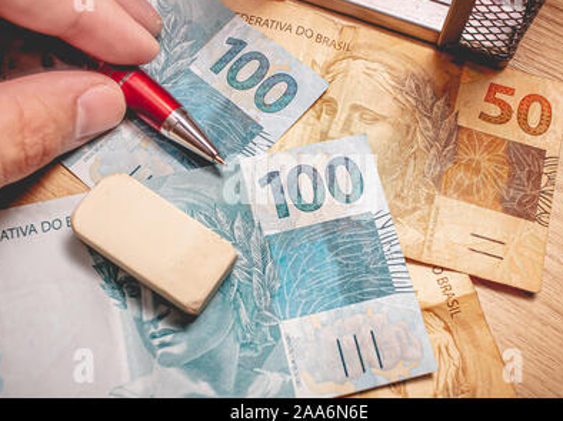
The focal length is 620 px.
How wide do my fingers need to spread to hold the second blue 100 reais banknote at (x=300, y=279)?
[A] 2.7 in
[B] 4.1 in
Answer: [A]
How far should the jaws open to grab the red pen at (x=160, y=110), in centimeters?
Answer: 1.0 cm
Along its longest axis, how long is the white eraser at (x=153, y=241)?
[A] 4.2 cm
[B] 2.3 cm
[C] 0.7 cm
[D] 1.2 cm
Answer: [A]
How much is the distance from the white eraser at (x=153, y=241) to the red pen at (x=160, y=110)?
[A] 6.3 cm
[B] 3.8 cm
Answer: [B]
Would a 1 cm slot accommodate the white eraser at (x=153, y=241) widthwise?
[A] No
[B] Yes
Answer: [A]
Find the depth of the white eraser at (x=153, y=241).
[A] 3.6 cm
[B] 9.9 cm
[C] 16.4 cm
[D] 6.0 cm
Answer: [C]
